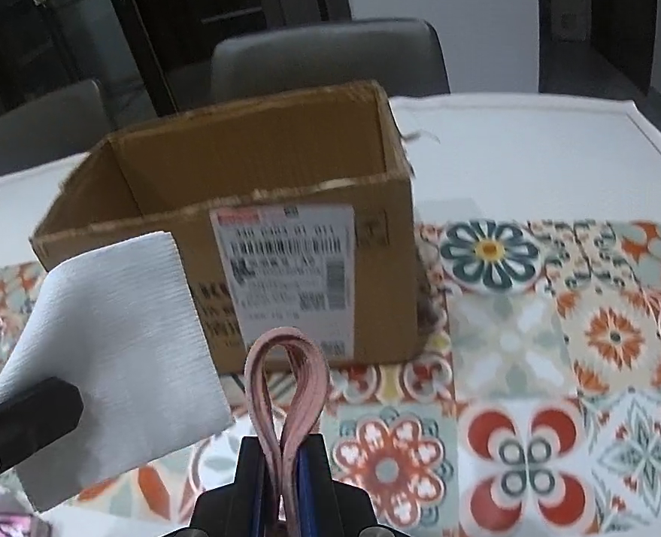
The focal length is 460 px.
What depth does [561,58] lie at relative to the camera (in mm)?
2601

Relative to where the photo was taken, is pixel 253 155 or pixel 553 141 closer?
pixel 253 155

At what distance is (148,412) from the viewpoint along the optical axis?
145mm

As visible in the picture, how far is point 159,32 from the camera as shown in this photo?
9.901 feet

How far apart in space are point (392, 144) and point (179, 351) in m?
0.170

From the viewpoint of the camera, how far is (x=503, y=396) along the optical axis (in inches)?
11.37

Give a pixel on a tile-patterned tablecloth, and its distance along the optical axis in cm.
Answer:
[611,351], 29.7 cm

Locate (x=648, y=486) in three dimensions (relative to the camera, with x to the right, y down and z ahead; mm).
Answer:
(209, 128, 221)

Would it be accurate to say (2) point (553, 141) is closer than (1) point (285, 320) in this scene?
No

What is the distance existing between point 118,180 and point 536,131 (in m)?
0.482

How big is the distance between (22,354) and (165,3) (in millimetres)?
3565

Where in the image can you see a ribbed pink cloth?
[288,389]

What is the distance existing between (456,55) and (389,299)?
1.305 m

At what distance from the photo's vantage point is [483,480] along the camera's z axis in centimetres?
25.0

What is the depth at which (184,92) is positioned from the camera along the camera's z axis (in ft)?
9.281

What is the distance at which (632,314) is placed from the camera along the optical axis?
318 millimetres

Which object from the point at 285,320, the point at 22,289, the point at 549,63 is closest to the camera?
the point at 285,320

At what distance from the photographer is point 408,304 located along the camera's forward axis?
27.6 centimetres

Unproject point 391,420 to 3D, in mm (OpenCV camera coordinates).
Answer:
(41, 98, 290)
